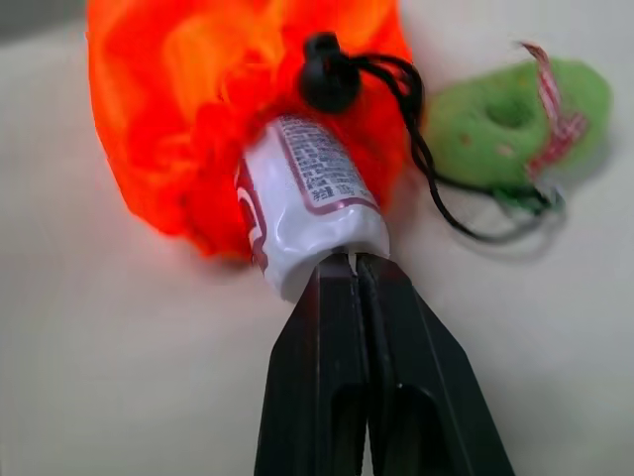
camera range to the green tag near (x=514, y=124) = 152 millimetres
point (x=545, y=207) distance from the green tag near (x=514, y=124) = 36 millimetres
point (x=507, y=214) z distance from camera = 140 millimetres
